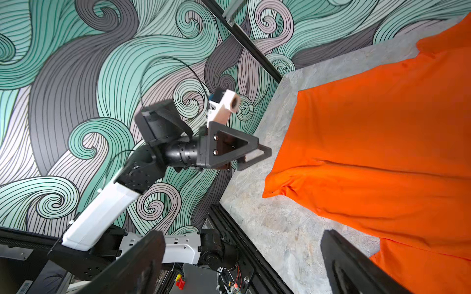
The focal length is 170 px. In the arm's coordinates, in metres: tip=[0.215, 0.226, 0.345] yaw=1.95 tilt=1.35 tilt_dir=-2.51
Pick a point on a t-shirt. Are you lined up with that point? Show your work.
T-shirt: pixel (382, 127)
Where the gripper would land if lowered straight down: (403, 289)
Gap right in the image ≈ 0.111 m (measured parallel to the ground, though from here the point appears left of the landing spot)
Gap up in the image ≈ 0.263 m
Image right, in the arm's axes = (cos(yaw), sin(yaw)) = (cos(1.95), sin(1.95)) = (-0.370, 0.929)
Image up, in the arm's axes = (-sin(yaw), cos(yaw)) = (-0.929, -0.370)
Move = gap right · image right + gap up · image up = 0.111 · (-0.370, 0.929) + 0.263 · (-0.929, -0.370) = (-0.285, 0.006) m
Goal = tip + move = (0.215, 0.226) + (-0.285, 0.006) = (-0.070, 0.232) m
Distance to move = √((-0.285)² + 0.006²) = 0.285 m
Lined up (within 0.02 m)? 0.285 ≥ 0.02, so no
